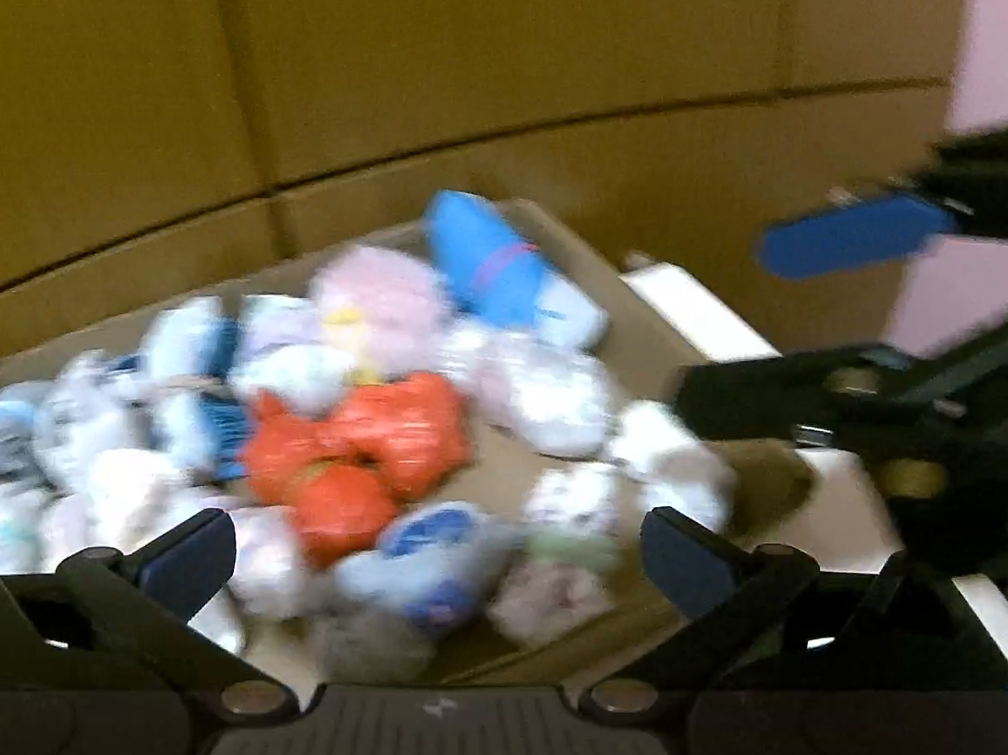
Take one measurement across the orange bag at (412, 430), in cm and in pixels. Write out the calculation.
Real span ≈ 5.6 cm
Edge pixels: (354, 389), (462, 465)
Span in pixels = sqrt((462 - 354)^2 + (465 - 389)^2) = 132 px
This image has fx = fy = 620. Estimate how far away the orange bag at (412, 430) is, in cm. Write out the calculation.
Distance = focal length * real span / span in pixels = 620 * 5.6 / 132 = 26.3 cm
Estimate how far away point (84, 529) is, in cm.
21.2
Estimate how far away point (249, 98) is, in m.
0.275
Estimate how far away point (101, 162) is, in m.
0.268
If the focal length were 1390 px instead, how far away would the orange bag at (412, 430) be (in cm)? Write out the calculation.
Distance = focal length * real span / span in pixels = 1390 * 5.6 / 132 = 59.0 cm
